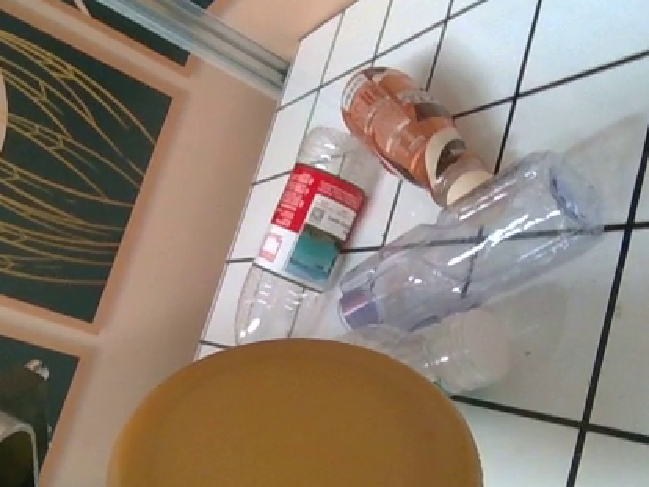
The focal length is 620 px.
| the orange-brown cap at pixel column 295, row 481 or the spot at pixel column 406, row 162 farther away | The spot at pixel column 406, row 162. |
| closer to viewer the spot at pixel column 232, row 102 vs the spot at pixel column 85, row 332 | The spot at pixel column 85, row 332. |
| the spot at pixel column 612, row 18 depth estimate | 37.7 cm. |
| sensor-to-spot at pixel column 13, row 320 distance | 68.2 cm. |
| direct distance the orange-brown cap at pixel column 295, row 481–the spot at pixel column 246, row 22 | 80.4 cm. |
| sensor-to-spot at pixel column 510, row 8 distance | 46.4 cm. |
